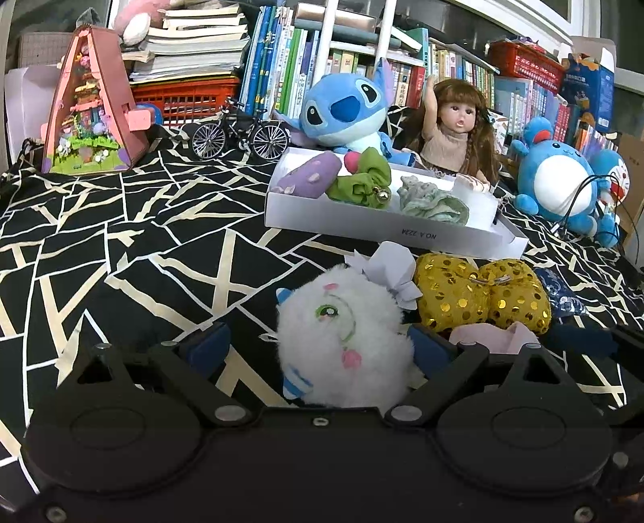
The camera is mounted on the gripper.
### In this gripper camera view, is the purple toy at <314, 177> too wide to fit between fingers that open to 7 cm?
No

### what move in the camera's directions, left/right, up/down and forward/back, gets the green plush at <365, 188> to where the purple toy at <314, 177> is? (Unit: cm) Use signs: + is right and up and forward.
[-4.9, 0.7, -1.2]

